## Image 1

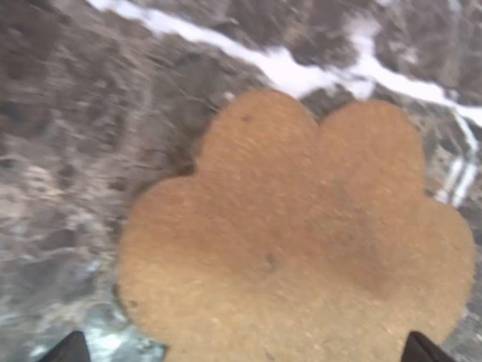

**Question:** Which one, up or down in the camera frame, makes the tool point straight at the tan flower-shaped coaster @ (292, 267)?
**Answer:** up

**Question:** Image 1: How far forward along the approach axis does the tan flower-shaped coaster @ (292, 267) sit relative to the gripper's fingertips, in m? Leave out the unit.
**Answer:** 0.019

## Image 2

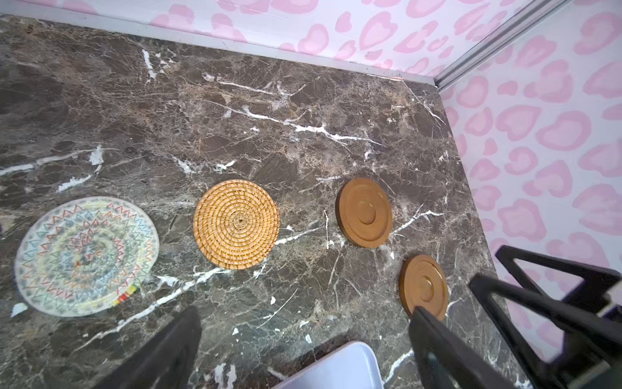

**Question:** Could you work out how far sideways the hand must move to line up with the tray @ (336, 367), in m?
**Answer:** 0.047 right

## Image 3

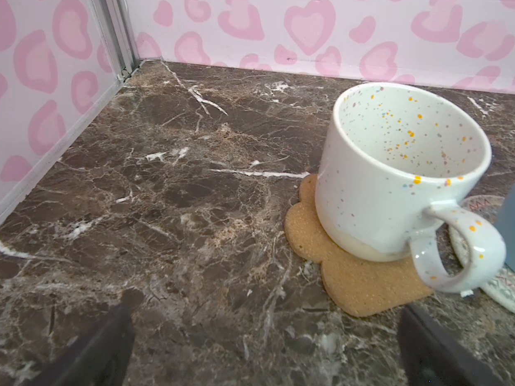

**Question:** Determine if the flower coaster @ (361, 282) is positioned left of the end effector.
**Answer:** no

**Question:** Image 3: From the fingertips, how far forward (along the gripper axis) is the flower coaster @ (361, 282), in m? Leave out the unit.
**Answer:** 0.079

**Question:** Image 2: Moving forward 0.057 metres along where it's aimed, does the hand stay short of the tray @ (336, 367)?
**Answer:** yes

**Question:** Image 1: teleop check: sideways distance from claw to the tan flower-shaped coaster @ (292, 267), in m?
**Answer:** 0.017 right

